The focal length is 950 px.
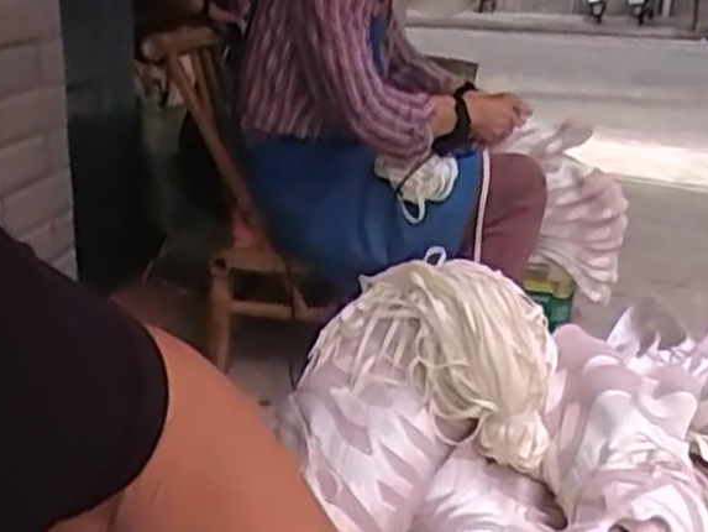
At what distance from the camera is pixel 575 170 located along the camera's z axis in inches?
62.09

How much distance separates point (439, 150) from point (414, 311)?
1.419ft

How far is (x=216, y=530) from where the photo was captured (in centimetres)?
30.1

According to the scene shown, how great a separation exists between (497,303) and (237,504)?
0.863 metres

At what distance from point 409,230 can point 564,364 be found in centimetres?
37.3

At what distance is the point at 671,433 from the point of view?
3.826 feet

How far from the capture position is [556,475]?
3.837ft

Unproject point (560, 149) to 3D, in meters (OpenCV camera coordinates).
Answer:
(0.341, -0.193, 1.573)

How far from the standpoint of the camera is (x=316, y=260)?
5.134 ft

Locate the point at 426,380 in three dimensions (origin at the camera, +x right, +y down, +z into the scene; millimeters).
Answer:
(87, 136, 1132)

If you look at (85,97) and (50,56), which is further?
(85,97)

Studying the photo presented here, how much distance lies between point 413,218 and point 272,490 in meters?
1.161

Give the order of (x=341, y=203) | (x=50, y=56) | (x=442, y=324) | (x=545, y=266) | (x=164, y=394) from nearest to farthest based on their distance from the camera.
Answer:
(x=164, y=394), (x=442, y=324), (x=50, y=56), (x=341, y=203), (x=545, y=266)

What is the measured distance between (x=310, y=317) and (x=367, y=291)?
0.473m

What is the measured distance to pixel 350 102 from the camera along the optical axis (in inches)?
54.99

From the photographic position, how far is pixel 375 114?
4.483 feet

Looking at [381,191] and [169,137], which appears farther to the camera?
[169,137]

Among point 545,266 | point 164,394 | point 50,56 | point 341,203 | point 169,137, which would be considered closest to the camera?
point 164,394

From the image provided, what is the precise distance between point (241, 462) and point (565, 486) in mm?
883

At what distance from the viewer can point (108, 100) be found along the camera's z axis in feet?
6.369

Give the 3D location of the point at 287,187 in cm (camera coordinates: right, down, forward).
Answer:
(-10.7, -12.6, 152.3)

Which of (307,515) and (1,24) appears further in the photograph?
(1,24)

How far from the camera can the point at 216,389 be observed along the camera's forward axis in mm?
345
